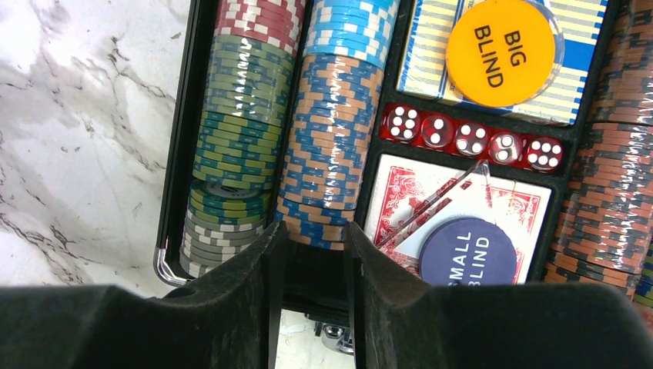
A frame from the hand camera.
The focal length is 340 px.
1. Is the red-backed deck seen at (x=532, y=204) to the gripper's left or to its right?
right
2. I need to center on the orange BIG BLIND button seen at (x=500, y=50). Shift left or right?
right
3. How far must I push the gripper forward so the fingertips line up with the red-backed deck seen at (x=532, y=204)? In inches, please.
0.9
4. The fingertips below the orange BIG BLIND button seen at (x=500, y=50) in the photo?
Yes
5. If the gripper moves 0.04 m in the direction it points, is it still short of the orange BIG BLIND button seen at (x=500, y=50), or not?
Yes
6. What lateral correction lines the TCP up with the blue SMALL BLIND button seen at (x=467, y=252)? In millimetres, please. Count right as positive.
74
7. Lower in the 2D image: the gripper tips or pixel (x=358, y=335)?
Pixel (x=358, y=335)
